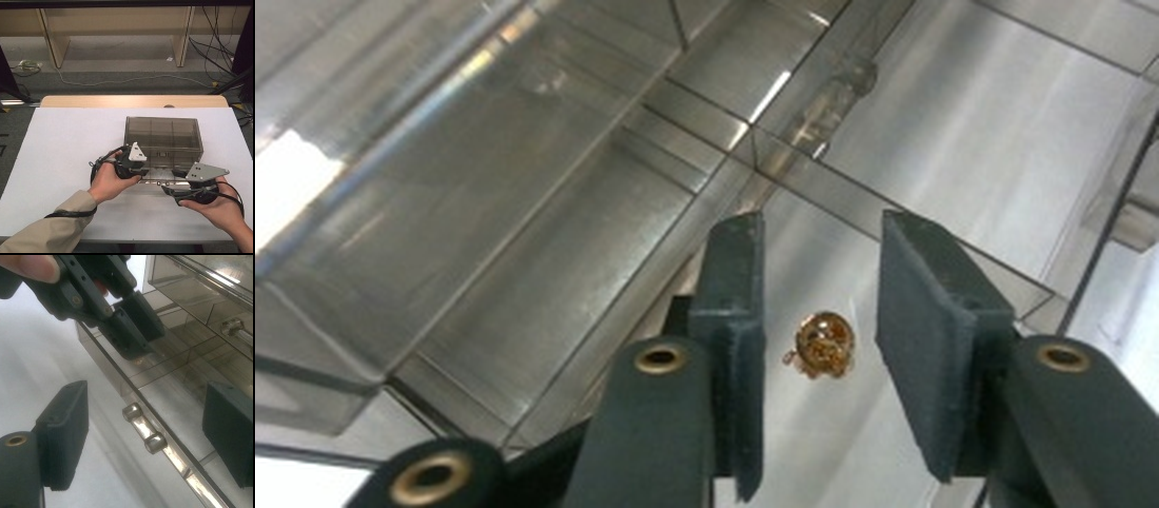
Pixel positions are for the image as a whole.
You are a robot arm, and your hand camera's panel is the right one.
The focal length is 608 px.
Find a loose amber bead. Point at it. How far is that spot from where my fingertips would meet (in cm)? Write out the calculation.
Where the fingertips would meet: at (825, 261), depth ≈ 11.4 cm
Loose amber bead: at (825, 344), depth ≈ 10.5 cm
Forward = object depth - fingertip depth = 10.5 - 11.4 = -0.9 cm
Right of the fingertips ≈ -0.1 cm
Down from the fingertips ≈ 1.4 cm
Distance = sqrt(forward^2 + right^2 + down^2) = sqrt((-0.9)^2 + (-0.1)^2 + 1.4^2) = 1.7 cm
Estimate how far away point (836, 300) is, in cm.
16.1
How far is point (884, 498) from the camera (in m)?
0.140
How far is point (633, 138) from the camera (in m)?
0.185
